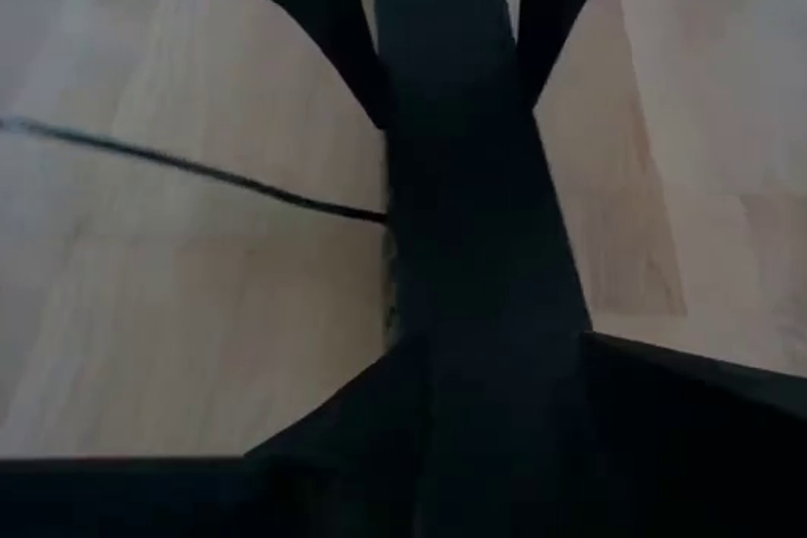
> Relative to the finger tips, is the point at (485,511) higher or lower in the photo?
lower
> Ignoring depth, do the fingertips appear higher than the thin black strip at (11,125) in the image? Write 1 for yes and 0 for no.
0
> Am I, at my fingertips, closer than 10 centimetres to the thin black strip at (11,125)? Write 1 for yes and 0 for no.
0
